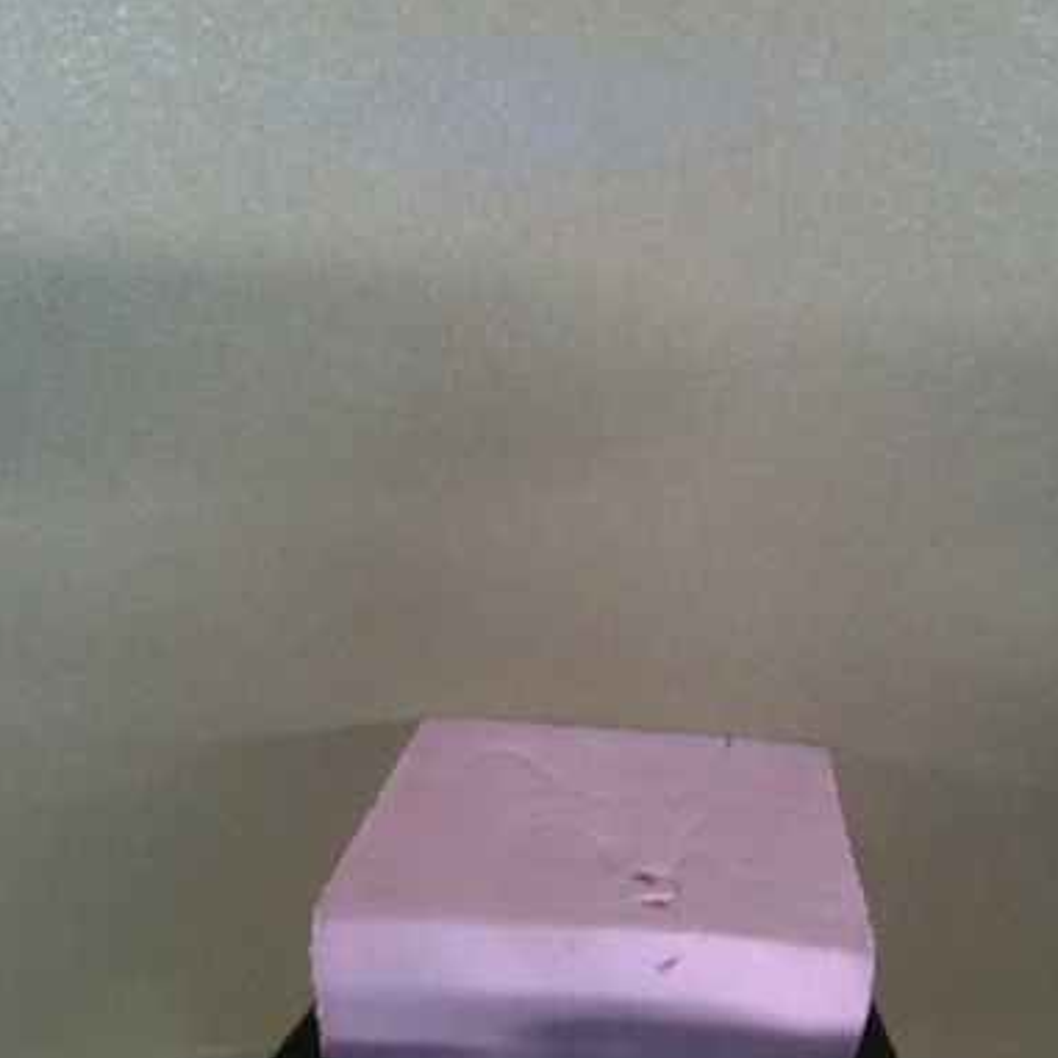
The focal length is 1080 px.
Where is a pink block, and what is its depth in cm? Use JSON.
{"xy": [592, 939], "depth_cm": 12.0}
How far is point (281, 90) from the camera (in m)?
0.137
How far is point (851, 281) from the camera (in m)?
0.144
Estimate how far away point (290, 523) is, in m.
0.157
